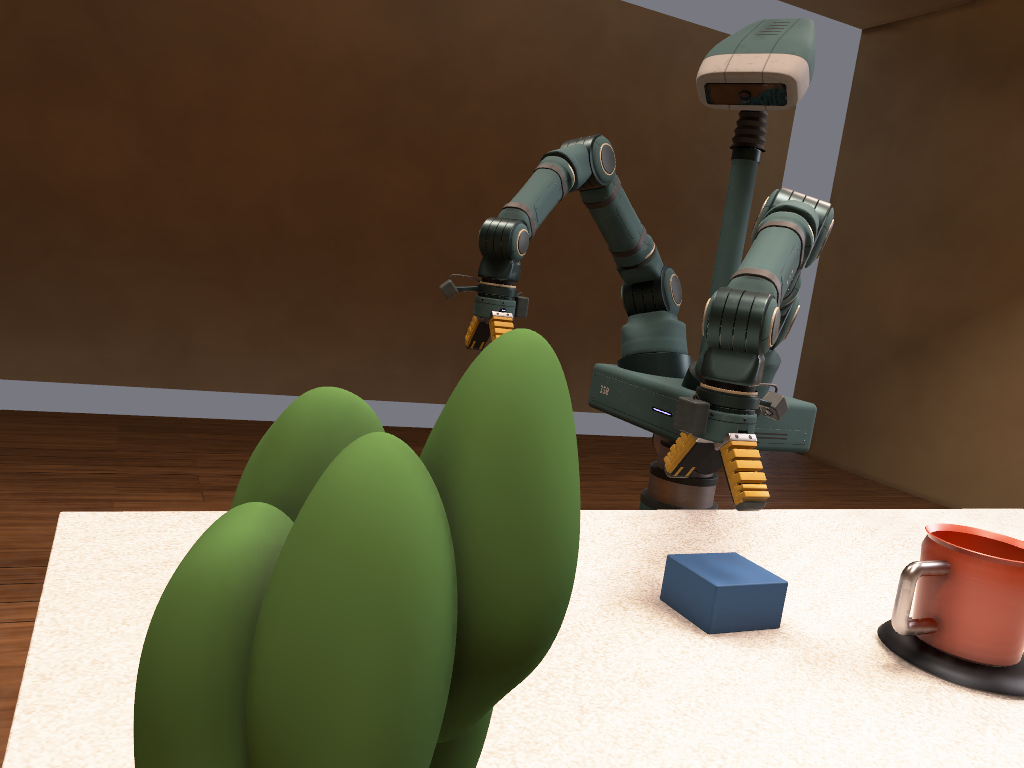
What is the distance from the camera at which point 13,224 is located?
4.99 metres

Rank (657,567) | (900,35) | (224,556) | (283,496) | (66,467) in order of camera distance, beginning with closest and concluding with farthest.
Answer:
(224,556) → (283,496) → (657,567) → (66,467) → (900,35)

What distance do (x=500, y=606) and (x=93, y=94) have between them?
5.74 meters

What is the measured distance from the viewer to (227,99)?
5348mm

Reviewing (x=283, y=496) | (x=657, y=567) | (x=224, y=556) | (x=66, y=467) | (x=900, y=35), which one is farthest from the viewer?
(x=900, y=35)

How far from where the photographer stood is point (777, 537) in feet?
4.14

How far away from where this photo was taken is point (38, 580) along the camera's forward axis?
2.48 m

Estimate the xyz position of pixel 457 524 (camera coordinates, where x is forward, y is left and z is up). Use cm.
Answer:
(22.4, 1.5, -3.8)

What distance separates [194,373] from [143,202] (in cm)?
115.0

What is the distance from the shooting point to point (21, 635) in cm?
215.5

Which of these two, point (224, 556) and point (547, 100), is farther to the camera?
point (547, 100)

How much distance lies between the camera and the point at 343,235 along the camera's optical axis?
5.82 m

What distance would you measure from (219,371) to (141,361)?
1.611 feet

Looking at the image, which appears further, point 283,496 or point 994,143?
point 994,143

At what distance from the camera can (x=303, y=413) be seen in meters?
0.27

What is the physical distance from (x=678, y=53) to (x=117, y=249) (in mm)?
4490

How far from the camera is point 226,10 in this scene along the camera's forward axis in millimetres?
5250

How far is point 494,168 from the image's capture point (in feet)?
20.32

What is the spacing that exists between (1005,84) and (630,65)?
263.5 centimetres

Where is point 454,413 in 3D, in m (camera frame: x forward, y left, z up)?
(0.232, 0.016, -0.008)

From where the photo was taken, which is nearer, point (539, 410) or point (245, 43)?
point (539, 410)

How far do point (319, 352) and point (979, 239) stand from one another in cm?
440.7

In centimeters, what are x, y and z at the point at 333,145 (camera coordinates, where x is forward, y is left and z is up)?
(567.8, 122.9, 164.2)
